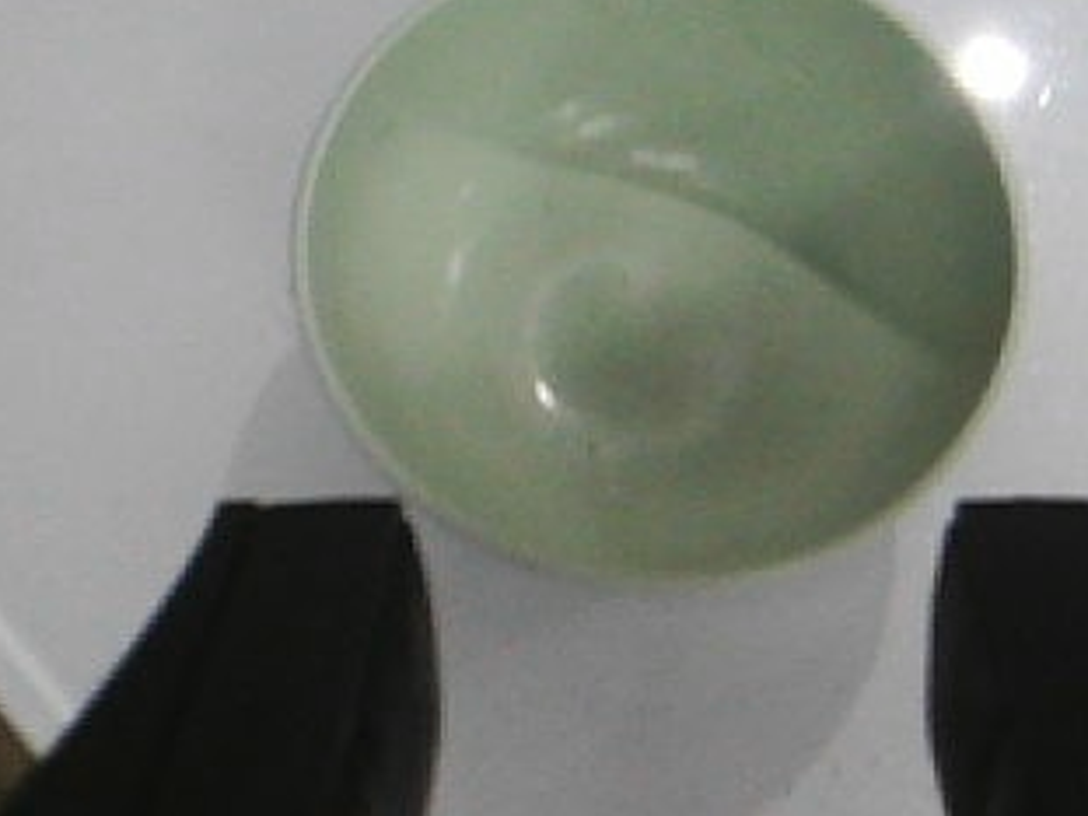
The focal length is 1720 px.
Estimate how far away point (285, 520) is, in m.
0.107
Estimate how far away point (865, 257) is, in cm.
35.5
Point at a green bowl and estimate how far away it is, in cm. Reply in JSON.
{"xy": [655, 257], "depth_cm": 37.4}
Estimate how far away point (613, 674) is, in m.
0.339
